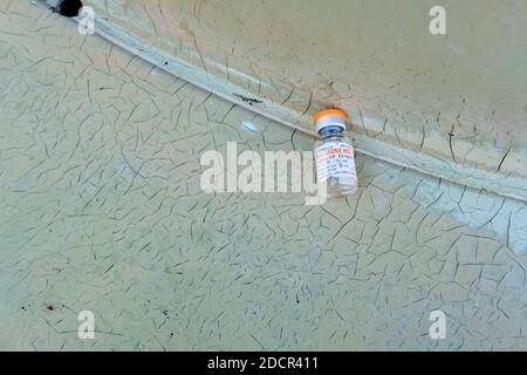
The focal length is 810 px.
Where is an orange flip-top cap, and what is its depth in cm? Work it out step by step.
Location: (329, 114)
Opposite edges: (313, 115), (344, 113)
Size in the image = √((344 - 313)² + (115 - 113)²) = 31 px
Physical size ≈ 1.3 cm
Distance from the camera = focal length × physical size / size in the image = 810 × 1.3 / 31 = 34.0 cm
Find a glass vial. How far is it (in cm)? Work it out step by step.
Location: (334, 155)
Opposite edges: (328, 109), (340, 196)
Size in the image = √((340 - 328)² + (196 - 109)²) = 88 px
Physical size ≈ 3.6 cm
Distance from the camera = focal length × physical size / size in the image = 810 × 3.6 / 88 = 33.1 cm
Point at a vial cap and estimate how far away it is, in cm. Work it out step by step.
Location: (329, 118)
Opposite edges: (315, 120), (347, 116)
Size in the image = √((347 - 315)² + (120 - 116)²) = 32 px
Physical size ≈ 1.3 cm
Distance from the camera = focal length × physical size / size in the image = 810 × 1.3 / 32 = 32.9 cm
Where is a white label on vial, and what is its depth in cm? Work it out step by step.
Location: (335, 161)
Opposite edges: (315, 157), (354, 165)
Size in the image = √((354 - 315)² + (165 - 157)²) = 40 px
Physical size ≈ 1.6 cm
Distance from the camera = focal length × physical size / size in the image = 810 × 1.6 / 40 = 32.4 cm
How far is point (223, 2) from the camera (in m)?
0.348
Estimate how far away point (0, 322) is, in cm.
32.3
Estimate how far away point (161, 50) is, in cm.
34.3
